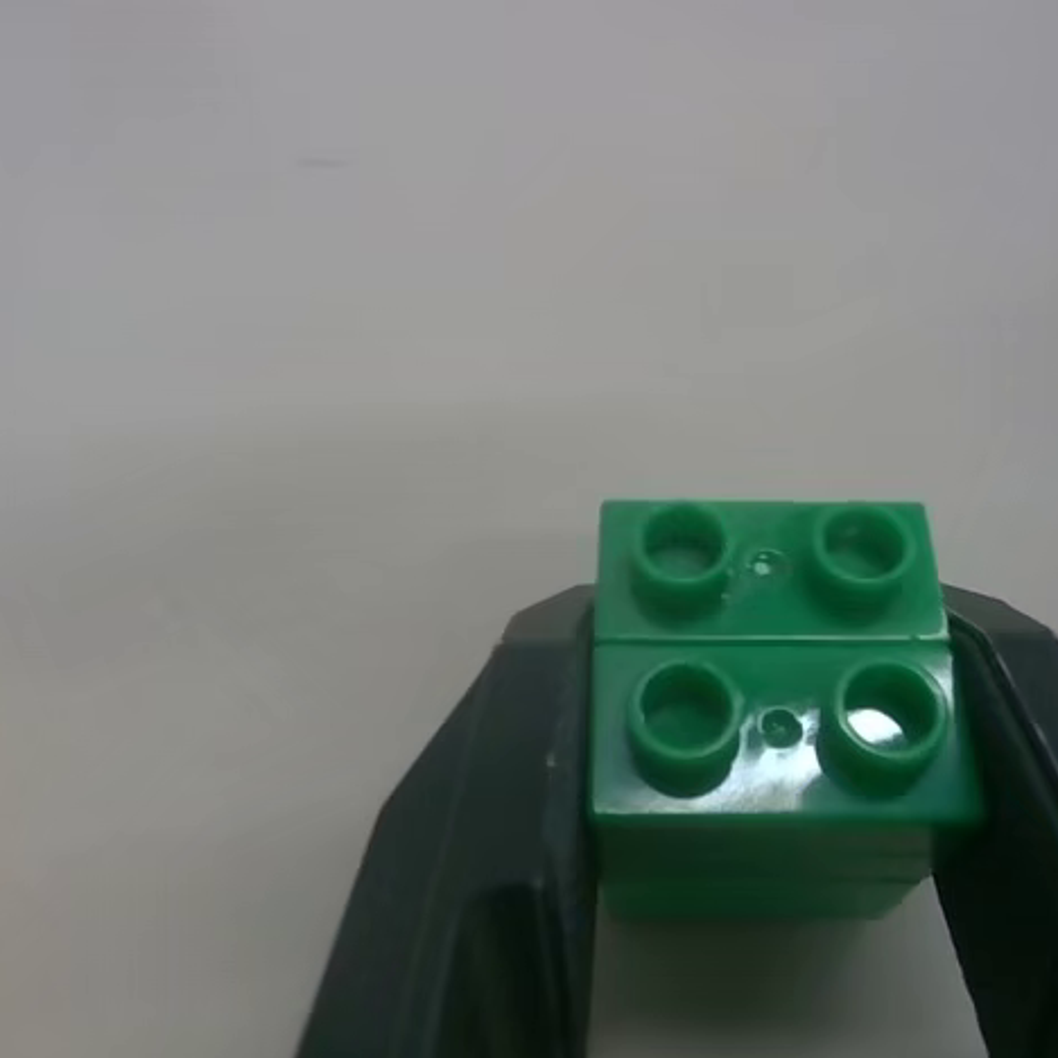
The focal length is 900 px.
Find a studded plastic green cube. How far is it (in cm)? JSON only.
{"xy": [781, 769], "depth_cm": 7.2}
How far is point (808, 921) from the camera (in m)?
0.090
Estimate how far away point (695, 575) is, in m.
0.077
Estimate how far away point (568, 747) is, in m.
0.069
